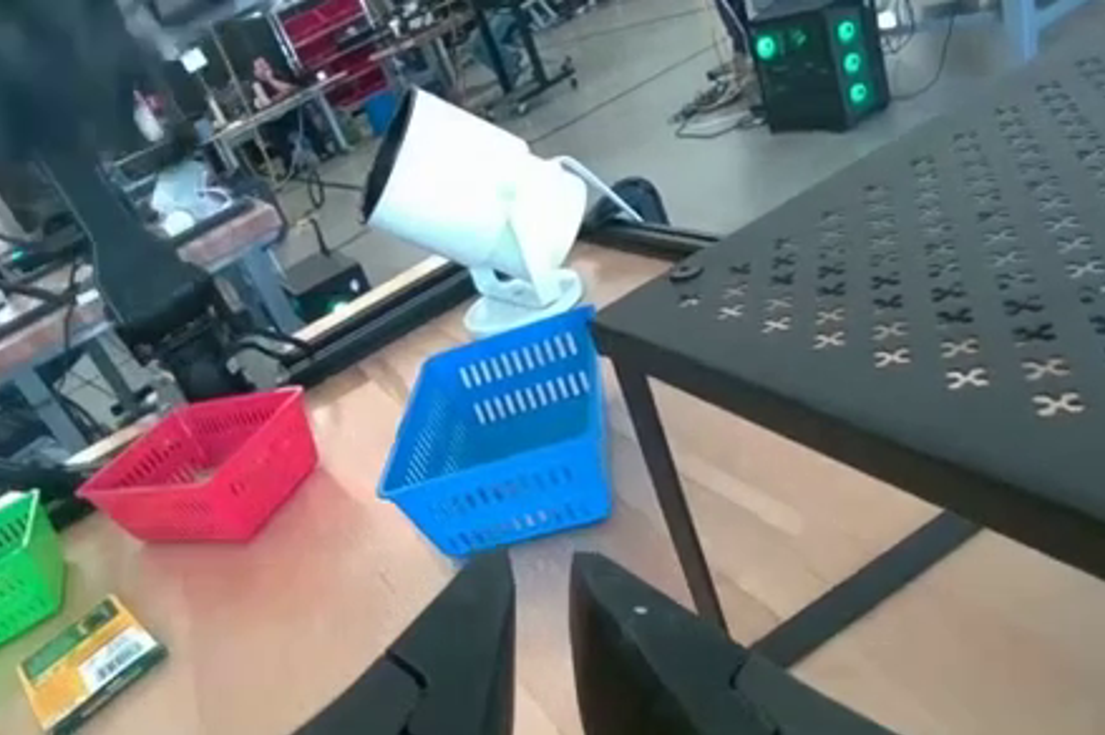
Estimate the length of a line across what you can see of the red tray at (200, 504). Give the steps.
True size ~ 16.9 cm
Edges: (82, 494), (315, 455)
Size in pixels = sqrt((315 - 82)**2 + (494 - 455)**2) = 236 px
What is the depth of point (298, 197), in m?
4.41
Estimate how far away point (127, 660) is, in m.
0.46
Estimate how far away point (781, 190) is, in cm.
298.2
